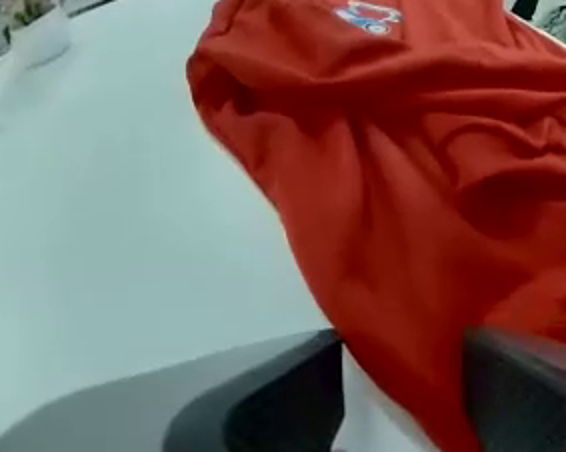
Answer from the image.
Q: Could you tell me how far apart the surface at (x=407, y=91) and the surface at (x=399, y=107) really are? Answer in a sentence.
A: The distance separating the surface at (x=407, y=91) and the surface at (x=399, y=107) is roughly 0.6in.
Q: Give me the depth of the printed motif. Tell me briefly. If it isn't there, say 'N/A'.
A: The scene depth at the printed motif is 9.8in.
